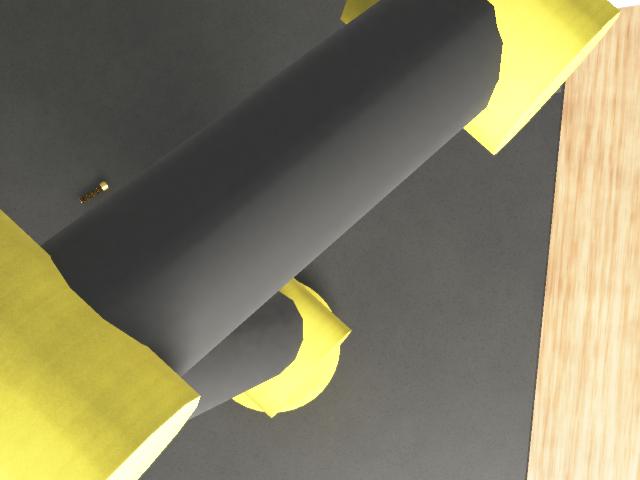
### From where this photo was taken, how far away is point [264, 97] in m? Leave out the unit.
0.57

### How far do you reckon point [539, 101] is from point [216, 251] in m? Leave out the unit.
0.22

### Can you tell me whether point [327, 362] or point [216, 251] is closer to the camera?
point [216, 251]

